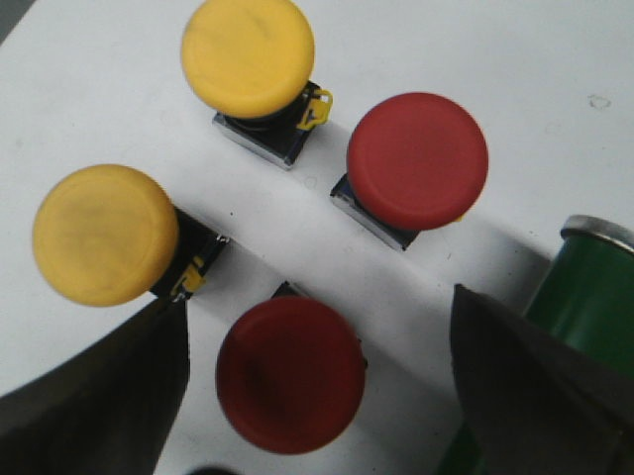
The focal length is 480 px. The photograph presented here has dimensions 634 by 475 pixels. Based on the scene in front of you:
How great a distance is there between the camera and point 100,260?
129 millimetres

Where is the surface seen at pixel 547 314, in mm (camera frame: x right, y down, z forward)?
(64, 27, 136)

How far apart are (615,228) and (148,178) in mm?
129

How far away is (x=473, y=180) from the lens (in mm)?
132

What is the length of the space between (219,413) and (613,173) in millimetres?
192

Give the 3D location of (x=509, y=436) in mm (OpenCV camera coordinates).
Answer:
(35, 40, 89)

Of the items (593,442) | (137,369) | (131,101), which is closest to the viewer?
(593,442)

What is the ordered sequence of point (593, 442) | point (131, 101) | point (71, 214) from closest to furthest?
point (593, 442), point (71, 214), point (131, 101)

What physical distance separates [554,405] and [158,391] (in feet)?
0.235

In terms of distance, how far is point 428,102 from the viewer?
135mm

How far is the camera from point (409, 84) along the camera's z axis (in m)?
0.215

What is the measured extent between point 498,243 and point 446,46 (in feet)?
0.296

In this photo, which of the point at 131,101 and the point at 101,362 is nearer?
the point at 101,362

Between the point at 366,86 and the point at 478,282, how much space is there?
9.7 cm

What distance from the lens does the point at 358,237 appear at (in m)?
0.206

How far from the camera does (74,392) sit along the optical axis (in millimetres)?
71

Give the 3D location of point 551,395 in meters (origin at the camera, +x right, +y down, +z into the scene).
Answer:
(0.037, 0.029, 0.078)

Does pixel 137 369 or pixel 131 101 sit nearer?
pixel 137 369

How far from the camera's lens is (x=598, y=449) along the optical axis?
6.6 cm

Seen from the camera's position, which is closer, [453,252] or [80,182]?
[80,182]

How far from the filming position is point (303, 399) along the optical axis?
0.404 feet

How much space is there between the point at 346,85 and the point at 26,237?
0.151m

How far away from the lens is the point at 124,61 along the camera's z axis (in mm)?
217
